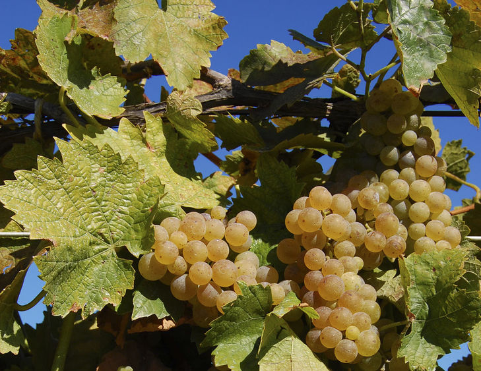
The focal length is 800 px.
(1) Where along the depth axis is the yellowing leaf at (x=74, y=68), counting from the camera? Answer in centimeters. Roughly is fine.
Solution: 54 centimeters
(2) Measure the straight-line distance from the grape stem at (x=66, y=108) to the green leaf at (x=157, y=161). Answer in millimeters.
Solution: 69 millimeters
